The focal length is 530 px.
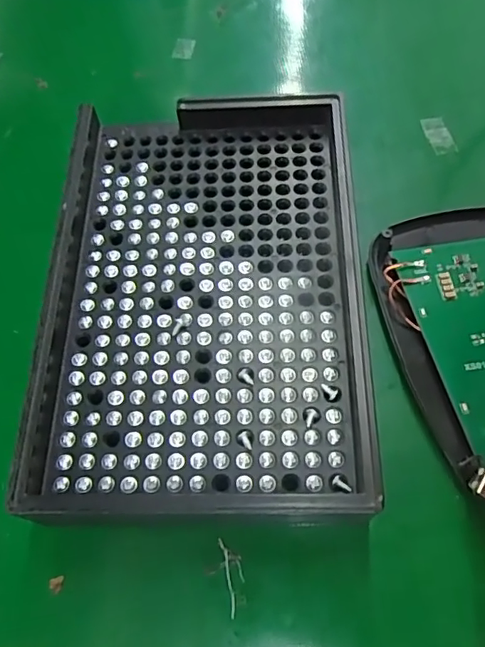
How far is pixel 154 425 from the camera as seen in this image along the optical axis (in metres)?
0.14

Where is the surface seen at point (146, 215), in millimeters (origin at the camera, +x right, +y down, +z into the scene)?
(-31, -35, 176)

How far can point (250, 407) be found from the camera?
5.65 inches

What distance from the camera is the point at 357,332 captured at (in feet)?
0.50

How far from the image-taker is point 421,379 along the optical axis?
6.29 inches

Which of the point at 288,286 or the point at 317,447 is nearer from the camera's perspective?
the point at 317,447

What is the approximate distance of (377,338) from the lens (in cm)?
17.0

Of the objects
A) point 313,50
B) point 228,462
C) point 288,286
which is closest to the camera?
point 228,462

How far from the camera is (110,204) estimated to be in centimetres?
18.0

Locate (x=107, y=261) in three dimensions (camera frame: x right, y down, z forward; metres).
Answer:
(-0.042, -0.019, 0.169)

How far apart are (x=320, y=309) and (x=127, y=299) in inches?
2.29

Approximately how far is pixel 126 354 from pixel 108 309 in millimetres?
16

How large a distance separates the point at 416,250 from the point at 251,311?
0.06 meters

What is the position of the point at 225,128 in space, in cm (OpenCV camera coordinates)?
(-0.6, -6.8, 19.1)

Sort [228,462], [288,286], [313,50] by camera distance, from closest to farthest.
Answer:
[228,462] < [288,286] < [313,50]

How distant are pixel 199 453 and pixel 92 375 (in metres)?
0.04

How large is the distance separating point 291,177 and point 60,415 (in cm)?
10.5

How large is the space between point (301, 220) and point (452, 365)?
6.4 cm

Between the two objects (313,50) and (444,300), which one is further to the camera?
(313,50)

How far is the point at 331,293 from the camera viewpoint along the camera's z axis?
15.8cm

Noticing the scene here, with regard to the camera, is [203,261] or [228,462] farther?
[203,261]

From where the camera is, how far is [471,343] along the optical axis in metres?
0.16

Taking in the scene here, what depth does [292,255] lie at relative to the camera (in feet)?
0.54
